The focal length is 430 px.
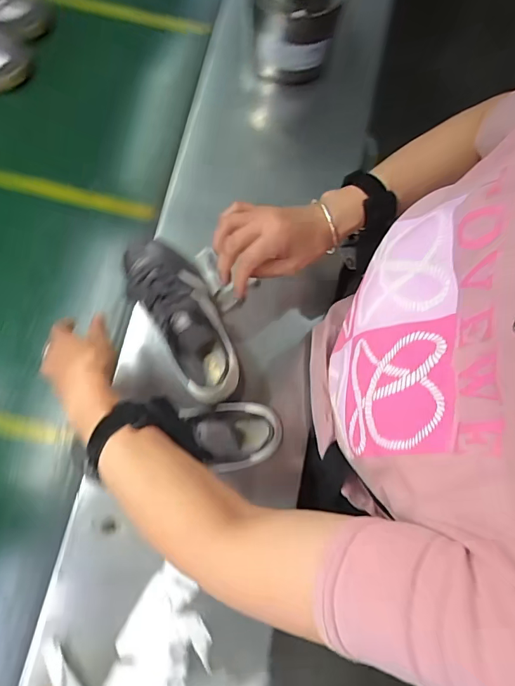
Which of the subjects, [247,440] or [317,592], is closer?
[317,592]

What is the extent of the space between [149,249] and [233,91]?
1.170 feet

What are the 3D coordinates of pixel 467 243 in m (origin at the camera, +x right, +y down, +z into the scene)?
(0.140, -0.066, 0.287)

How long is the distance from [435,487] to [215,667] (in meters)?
0.415

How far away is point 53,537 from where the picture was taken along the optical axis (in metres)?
0.666

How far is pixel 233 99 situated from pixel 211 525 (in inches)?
27.21

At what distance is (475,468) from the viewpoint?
223mm

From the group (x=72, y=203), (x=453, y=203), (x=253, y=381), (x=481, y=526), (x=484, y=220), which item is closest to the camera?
(x=481, y=526)

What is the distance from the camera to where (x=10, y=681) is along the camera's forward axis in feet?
1.737

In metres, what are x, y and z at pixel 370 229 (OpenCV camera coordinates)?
(0.125, -0.126, 0.475)

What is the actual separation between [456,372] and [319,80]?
24.94 inches

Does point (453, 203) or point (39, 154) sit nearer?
point (453, 203)

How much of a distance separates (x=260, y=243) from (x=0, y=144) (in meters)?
0.666

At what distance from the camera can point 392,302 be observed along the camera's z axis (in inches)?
13.06

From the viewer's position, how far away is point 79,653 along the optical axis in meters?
0.493

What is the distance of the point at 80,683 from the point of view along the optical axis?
1.586ft

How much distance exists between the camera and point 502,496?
20.2 centimetres

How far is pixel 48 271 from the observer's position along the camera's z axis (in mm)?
650

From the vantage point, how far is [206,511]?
0.302 meters

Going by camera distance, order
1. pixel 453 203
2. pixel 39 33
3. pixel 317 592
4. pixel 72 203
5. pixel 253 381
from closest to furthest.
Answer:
pixel 317 592 → pixel 453 203 → pixel 253 381 → pixel 72 203 → pixel 39 33

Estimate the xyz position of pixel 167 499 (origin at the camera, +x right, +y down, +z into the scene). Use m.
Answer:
(-0.065, 0.112, 0.308)

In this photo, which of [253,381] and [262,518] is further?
[253,381]

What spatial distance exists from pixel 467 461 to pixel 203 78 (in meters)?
0.730
